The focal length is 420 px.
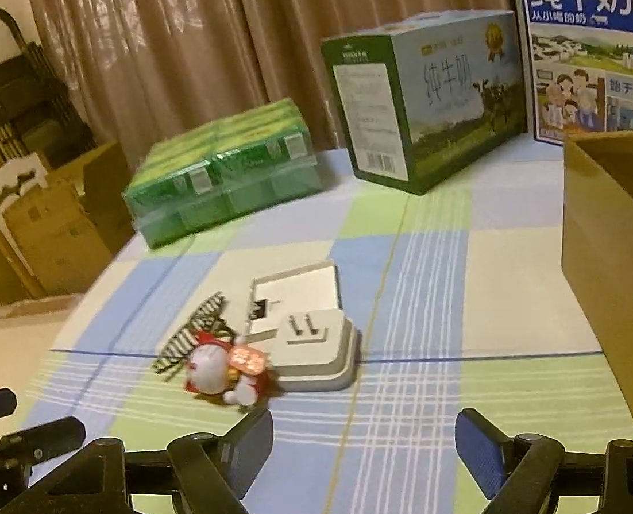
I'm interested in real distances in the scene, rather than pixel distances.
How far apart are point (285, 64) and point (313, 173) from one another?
3.273 ft

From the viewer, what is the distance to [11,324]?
4.076 feet

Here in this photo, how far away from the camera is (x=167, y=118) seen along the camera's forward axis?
1663 millimetres

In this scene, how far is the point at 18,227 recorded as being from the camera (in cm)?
117.2

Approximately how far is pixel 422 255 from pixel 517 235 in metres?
0.10

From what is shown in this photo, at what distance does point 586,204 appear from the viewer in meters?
0.26

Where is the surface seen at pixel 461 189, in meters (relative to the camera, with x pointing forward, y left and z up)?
(0.507, -0.176, 0.087)

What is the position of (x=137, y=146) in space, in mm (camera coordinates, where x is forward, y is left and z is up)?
(1767, 799, 508)

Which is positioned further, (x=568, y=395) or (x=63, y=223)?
(x=63, y=223)

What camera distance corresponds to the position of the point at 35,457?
0.522ft

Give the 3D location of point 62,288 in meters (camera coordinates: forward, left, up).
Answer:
(1.262, 0.852, -0.077)

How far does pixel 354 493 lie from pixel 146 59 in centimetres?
174.9

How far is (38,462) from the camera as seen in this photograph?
0.16 m

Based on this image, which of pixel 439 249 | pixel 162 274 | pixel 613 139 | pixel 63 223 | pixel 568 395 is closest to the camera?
pixel 568 395

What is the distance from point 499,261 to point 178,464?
359 mm

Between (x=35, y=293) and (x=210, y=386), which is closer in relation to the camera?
(x=210, y=386)

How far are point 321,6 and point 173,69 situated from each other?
2.063ft

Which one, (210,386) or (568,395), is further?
(210,386)

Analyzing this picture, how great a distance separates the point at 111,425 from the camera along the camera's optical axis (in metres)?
0.34

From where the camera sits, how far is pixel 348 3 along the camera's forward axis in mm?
1289

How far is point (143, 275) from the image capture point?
550mm

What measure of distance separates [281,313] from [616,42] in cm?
51.4

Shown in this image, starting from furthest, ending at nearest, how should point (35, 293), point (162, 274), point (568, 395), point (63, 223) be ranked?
point (35, 293), point (63, 223), point (162, 274), point (568, 395)
